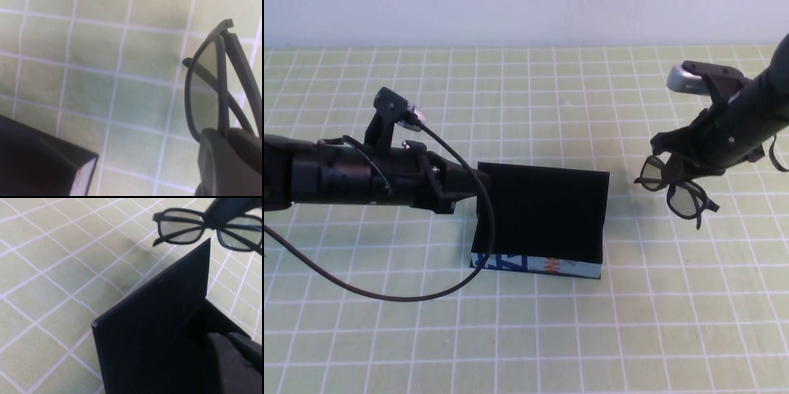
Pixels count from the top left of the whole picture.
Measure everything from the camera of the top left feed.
Estimate how far from the lens the case seen at column 45, row 163 is. In inches, please. Just the number.
7.3
Give me the depth of the spot at column 122, row 104. In inches, please. Just the number.
8.1
Measured from the camera, is the spot at column 10, row 84 farther than the spot at column 100, row 16? (Y/N)
Y
How far does the spot at column 31, row 142 lie from the point of view of this shot, in inches? Just the number.
7.4
Give me the direct distance from the spot at column 115, row 46 to the case seen at column 45, row 163. In inches, please. Just the number.
4.2
How far off is the spot at column 115, row 46 from whoever took this picture, in inches? Just the number.
8.1
